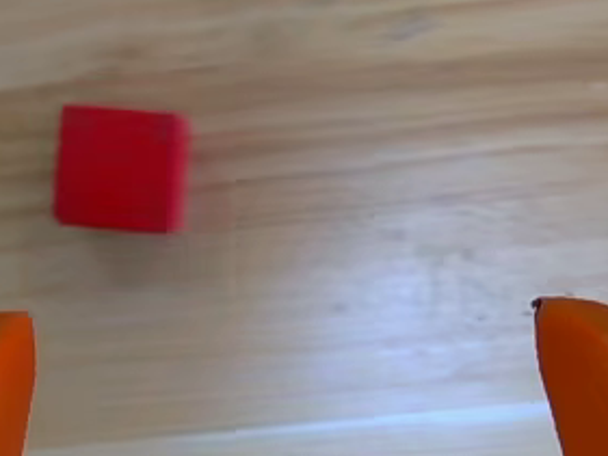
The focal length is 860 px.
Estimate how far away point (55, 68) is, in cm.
31.6
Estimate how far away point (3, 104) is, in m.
0.319
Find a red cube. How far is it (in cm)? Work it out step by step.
Pixel: (122, 158)
Edge pixels: (56, 164), (185, 174)
Apparent size = sqrt((185 - 56)**2 + (174 - 164)**2) = 129 px
Actual size ~ 4.3 cm
Depth = focal length * actual size / apparent size = 860 * 4.3 / 129 = 28.7 cm
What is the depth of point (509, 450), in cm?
33.1
